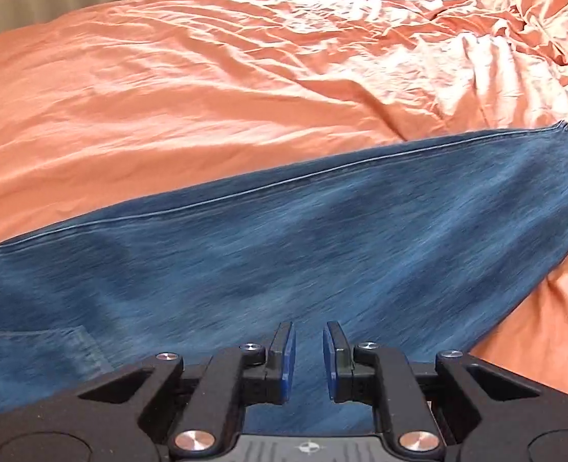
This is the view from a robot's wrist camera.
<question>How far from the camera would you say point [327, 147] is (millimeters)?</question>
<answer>Roughly 410 mm from the viewpoint.</answer>
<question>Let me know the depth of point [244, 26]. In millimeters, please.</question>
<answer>The camera is 619 mm from point [244, 26].</answer>
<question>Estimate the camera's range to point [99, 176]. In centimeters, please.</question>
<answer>36.4 cm from the camera.</answer>
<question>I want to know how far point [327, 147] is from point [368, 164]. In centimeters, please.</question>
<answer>That's roughly 5.8 cm.</answer>
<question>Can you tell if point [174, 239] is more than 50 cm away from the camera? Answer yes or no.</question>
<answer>No</answer>
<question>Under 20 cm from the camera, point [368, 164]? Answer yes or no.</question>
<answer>No</answer>
